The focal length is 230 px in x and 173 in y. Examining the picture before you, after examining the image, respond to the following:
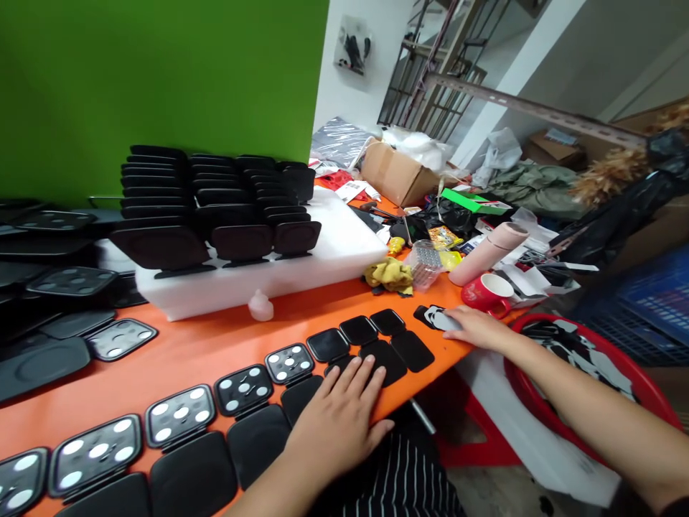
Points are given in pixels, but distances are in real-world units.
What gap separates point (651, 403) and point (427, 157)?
99.2 cm

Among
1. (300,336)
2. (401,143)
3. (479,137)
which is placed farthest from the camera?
(479,137)

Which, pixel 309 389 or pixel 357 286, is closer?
pixel 309 389

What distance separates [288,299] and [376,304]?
171 millimetres

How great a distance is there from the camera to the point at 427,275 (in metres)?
0.475

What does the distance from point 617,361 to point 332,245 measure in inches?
28.78

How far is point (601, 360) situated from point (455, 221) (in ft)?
1.861

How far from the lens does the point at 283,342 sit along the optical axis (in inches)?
15.09

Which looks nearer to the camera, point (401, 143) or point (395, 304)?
point (395, 304)

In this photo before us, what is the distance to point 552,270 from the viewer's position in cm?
56.2

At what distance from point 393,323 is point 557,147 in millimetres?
2380

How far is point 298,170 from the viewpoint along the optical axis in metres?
0.442

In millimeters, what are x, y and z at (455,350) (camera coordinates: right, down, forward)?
(212, 233, 398)

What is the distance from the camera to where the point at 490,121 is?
5.361 ft

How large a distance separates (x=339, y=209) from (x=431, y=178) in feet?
1.387

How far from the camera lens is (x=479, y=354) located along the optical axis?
481 mm

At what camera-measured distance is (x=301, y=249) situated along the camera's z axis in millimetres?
357

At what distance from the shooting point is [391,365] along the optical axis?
0.362 m

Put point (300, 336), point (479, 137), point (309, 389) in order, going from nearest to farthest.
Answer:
point (309, 389) < point (300, 336) < point (479, 137)

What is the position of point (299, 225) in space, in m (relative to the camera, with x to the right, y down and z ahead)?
(-0.055, -0.056, 0.310)

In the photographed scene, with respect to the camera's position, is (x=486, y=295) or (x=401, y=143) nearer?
(x=486, y=295)

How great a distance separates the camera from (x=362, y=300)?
46.9 centimetres

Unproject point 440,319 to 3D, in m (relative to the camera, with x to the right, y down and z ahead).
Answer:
(0.202, 0.172, 0.446)
